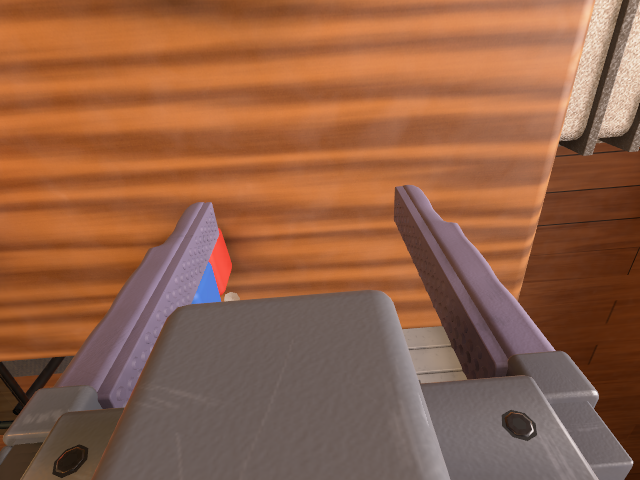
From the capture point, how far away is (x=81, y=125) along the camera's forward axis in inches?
14.00

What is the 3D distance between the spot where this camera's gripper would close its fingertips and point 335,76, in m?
0.22

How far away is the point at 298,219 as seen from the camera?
41.6 centimetres

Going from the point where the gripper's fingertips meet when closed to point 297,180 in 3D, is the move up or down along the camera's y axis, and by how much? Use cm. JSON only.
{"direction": "up", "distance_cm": 5.0}

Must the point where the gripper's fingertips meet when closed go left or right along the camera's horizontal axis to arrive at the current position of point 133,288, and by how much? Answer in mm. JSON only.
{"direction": "left", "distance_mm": 49}

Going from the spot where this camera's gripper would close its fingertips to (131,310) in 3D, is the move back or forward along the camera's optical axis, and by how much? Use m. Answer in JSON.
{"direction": "back", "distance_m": 0.067}

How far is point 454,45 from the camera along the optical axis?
333 mm

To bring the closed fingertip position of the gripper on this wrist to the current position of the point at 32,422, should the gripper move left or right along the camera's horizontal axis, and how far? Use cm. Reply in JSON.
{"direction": "left", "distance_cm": 4.8}

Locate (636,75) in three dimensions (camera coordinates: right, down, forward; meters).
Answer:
(0.594, -0.309, 0.693)

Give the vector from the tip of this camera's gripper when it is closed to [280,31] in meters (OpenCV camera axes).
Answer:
(-0.028, -0.169, 0.154)

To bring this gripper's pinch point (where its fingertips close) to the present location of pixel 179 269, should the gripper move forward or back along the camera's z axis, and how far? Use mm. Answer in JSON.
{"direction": "back", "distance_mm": 47}

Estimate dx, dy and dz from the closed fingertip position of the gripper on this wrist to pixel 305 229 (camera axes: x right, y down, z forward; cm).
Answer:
(-1.0, 0.1, 25.5)

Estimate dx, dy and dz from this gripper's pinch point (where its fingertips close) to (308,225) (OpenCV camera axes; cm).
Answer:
(-0.6, -0.3, 25.2)

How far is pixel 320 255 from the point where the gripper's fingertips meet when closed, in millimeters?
275

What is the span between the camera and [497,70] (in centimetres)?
34.5

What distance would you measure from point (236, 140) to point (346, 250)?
17.5cm

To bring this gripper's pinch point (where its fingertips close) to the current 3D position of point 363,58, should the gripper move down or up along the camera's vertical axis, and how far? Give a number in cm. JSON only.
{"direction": "up", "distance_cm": 15.2}

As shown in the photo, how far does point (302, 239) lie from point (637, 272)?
1.66 metres

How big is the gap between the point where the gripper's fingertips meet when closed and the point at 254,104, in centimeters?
22.4

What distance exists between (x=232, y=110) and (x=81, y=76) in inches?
5.34
